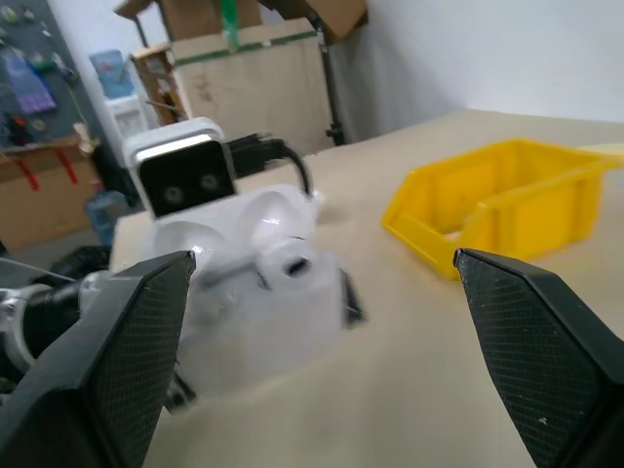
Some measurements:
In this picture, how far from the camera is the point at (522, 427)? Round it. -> Somewhere near 0.07m.
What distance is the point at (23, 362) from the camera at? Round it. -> Maybe 0.26m.
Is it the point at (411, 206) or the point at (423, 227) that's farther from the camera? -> The point at (411, 206) is further away.
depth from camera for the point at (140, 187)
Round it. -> Roughly 0.18m.
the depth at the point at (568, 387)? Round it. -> 0.06m or so.
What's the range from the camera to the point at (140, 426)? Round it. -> I'd say 0.07m.
